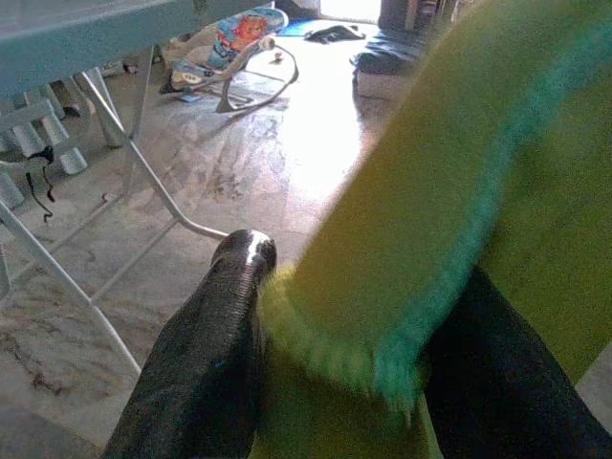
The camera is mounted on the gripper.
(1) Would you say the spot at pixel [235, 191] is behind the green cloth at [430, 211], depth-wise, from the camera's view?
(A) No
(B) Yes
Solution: B
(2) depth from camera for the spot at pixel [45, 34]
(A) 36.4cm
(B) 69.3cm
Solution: A
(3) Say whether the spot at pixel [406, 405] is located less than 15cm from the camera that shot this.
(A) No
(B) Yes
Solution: B
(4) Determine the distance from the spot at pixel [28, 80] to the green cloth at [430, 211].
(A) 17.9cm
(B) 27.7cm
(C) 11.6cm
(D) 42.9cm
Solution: D
